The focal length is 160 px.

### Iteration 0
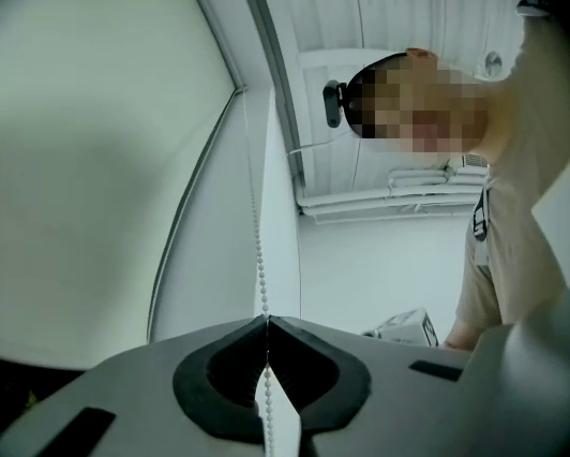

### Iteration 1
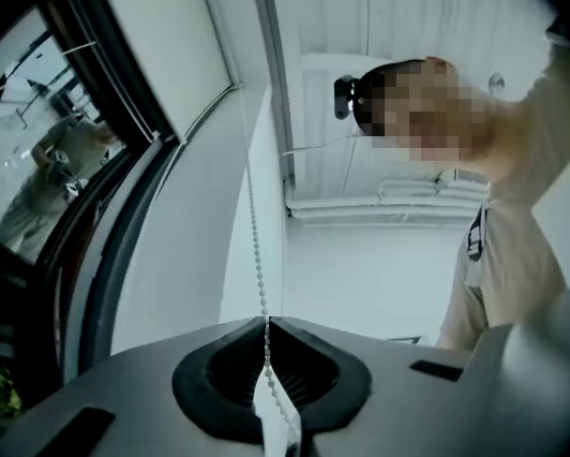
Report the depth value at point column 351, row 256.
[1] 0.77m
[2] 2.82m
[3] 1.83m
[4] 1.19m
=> [3] 1.83m
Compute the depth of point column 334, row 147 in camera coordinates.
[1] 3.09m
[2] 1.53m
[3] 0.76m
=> [2] 1.53m
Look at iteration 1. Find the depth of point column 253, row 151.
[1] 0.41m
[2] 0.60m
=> [1] 0.41m
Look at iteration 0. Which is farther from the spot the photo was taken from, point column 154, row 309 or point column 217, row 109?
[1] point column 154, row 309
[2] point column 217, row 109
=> [2] point column 217, row 109
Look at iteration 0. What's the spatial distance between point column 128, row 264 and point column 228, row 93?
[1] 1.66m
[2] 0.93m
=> [2] 0.93m
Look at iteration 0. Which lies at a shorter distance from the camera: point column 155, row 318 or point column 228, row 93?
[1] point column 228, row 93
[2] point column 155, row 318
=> [2] point column 155, row 318
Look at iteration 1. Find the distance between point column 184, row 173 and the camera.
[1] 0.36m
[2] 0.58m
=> [1] 0.36m
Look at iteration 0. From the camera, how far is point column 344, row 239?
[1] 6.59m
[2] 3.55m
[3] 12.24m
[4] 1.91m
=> [4] 1.91m
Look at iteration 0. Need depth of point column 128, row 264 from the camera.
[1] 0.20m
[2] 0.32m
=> [1] 0.20m
